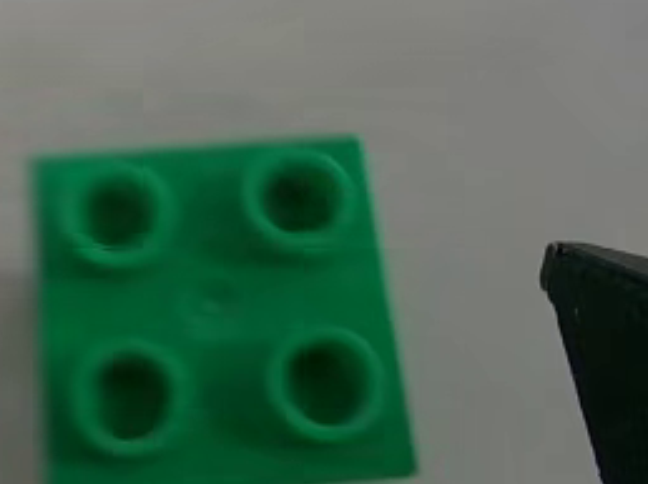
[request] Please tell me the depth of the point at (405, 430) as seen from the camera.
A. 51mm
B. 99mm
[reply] B
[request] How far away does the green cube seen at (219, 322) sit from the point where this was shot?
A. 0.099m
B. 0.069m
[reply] A
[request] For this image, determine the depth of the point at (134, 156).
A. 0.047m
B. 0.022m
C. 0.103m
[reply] C
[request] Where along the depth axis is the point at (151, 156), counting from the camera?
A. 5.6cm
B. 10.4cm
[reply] B
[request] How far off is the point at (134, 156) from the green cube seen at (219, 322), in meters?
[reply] 0.020m
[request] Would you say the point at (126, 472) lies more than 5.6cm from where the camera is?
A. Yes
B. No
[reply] A
